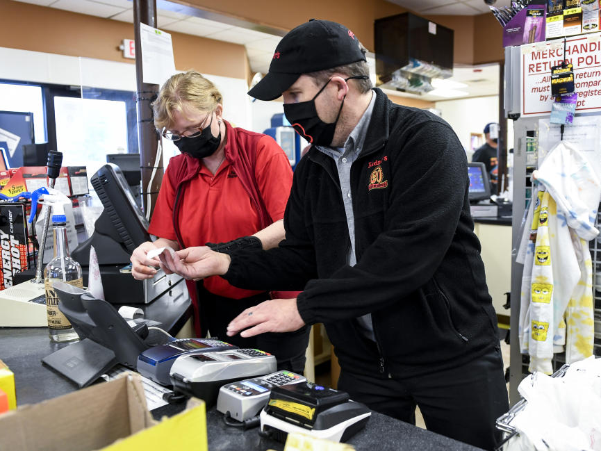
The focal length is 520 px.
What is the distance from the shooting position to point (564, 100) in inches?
89.8

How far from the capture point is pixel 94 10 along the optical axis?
19.8 feet

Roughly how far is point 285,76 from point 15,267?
1602mm

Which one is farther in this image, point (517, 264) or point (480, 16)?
point (480, 16)

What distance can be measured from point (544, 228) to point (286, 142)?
7345 millimetres

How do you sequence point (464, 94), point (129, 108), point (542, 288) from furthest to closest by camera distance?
1. point (464, 94)
2. point (129, 108)
3. point (542, 288)

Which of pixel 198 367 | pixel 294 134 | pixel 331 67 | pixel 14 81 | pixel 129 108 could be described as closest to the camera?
pixel 198 367

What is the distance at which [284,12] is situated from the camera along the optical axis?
4925 millimetres

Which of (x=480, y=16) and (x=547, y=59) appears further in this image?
(x=480, y=16)

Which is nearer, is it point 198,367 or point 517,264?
point 198,367

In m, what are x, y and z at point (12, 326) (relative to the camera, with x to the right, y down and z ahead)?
(-0.95, 0.33, 1.69)

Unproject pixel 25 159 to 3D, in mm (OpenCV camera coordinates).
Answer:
(-2455, -589, 4592)

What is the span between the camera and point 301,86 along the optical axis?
138 cm

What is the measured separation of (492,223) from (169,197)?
3378 millimetres

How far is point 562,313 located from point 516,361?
14.5 inches

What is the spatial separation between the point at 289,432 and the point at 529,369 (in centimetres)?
189

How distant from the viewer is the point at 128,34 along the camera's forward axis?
6648 millimetres

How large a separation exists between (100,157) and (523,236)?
574cm

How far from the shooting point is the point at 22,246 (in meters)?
2.25

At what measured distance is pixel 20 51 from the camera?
571 cm

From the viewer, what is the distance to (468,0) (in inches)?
255

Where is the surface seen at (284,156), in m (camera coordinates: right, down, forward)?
(-0.06, -0.27, 2.02)

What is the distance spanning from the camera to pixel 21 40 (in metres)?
5.75
